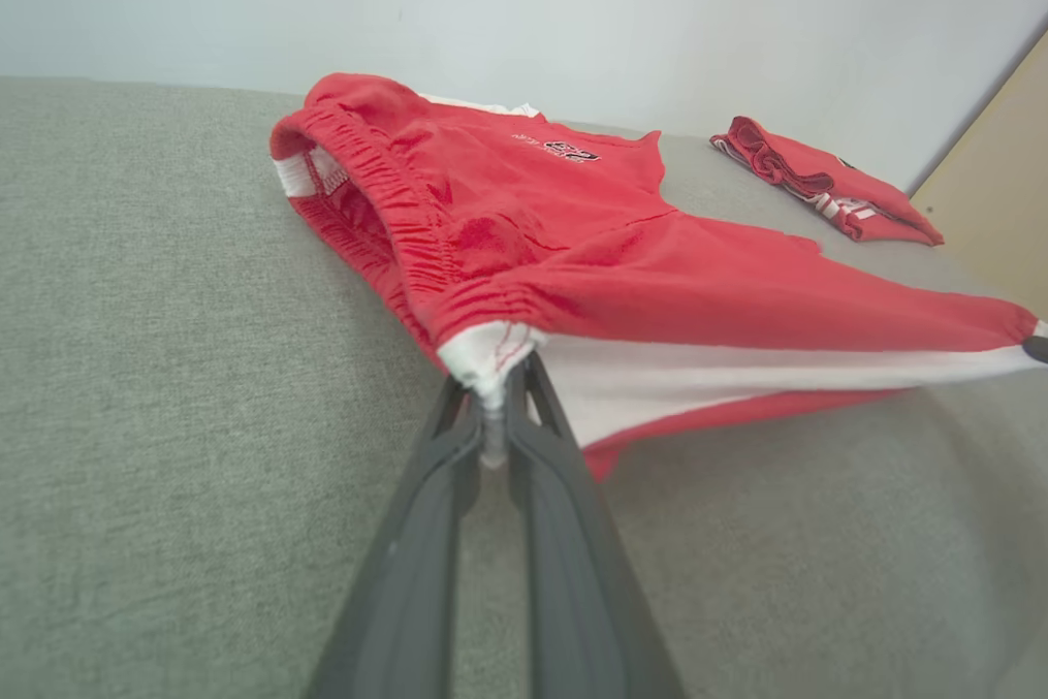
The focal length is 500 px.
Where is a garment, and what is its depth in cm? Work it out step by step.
Position in the image: (869, 210)
Opposite edges: (731, 127), (924, 243)
Apparent size = √((924 − 731)² + (243 − 127)²) = 225 px
Real size ≈ 21.6 cm
Depth = focal length × real size ÷ apparent size = 500 × 21.6 ÷ 225 = 48.0 cm
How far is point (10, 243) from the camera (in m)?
0.17
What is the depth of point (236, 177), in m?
0.24
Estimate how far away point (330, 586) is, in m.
0.13
